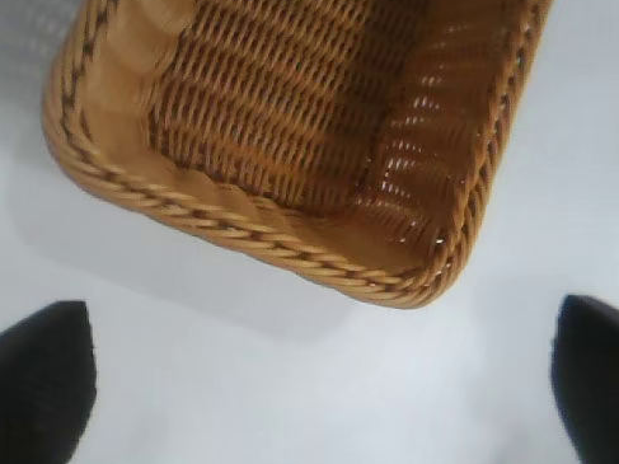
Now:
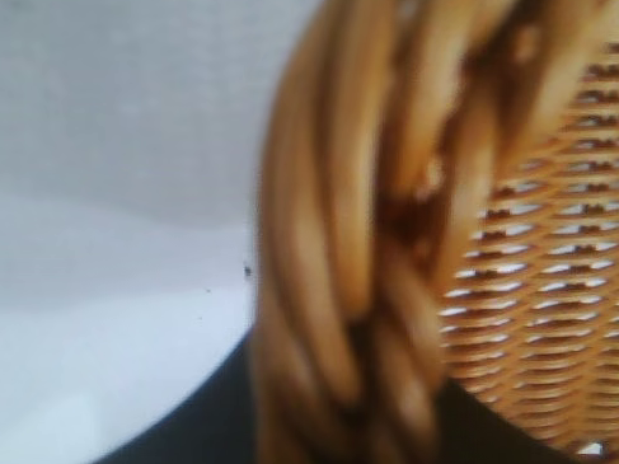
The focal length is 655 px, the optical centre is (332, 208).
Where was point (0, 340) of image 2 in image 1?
out of view
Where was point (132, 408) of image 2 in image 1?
[24, 213]
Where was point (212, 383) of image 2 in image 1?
on the gripper
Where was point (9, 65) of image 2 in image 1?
out of view
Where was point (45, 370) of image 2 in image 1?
out of view
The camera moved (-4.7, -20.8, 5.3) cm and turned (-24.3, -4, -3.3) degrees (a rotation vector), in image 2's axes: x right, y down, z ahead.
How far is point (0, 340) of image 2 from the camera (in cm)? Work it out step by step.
In image 1: out of view, so can't triangulate
Depth ≈ 21.6 cm
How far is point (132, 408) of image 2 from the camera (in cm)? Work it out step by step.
In image 1: (24, 213)
Lens distortion: small
Corrected for the turn = (24, 213) rotated by (24.3, 4, 3.3) degrees = (60, -96)
Shift in y = -96 - 408 = -504 px
Pixels from centre = -96 - 208 = -304 px
Depth = (focal length · move down - pixels from centre · move ahead) / shift = (655 · (-20.8) - (-304) · 5.3) / (-504) = (-13624 - (-1611.2)) / (-504) = -12012.8 / (-504) = 23.8 cm
